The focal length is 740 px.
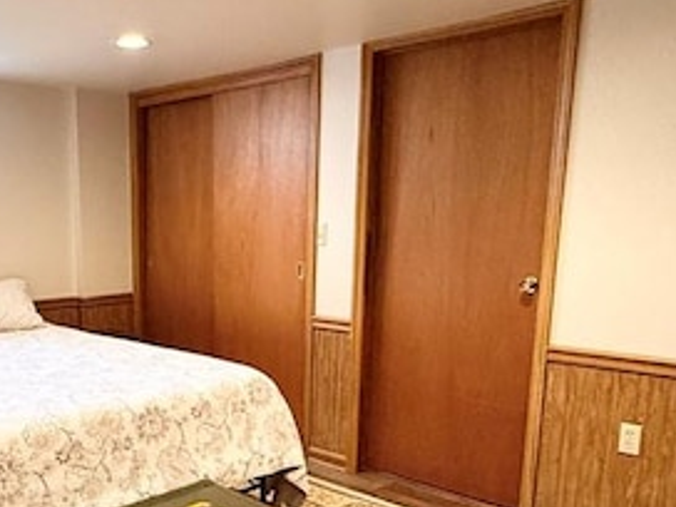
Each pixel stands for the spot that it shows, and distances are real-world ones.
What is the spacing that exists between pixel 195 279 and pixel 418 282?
1.46m

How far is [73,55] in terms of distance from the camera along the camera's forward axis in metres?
3.44

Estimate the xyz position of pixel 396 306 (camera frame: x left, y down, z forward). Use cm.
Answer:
(-25, 27, 367)

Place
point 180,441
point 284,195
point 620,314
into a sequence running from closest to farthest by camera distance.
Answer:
1. point 180,441
2. point 620,314
3. point 284,195

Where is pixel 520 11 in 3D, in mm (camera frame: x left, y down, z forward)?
(-629, -874, 3160)

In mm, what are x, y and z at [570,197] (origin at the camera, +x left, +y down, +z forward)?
(-821, -181, 3110)

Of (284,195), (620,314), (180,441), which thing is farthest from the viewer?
(284,195)

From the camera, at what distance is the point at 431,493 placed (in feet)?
11.6

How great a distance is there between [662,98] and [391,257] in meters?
1.23

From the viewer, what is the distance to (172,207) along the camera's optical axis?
4.50 metres

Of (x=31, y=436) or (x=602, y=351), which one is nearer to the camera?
(x=31, y=436)

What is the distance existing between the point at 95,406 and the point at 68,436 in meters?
0.16

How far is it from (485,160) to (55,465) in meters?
2.17

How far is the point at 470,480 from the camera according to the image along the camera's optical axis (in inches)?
137

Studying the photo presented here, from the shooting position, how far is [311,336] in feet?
12.7

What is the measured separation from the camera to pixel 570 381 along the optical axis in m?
3.10

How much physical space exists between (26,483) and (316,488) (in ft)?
5.58

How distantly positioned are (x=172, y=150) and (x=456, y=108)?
179cm

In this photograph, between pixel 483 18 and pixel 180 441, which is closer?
pixel 180 441

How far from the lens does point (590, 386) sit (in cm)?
306

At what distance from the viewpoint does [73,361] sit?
2.94 m

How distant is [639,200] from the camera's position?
297 cm
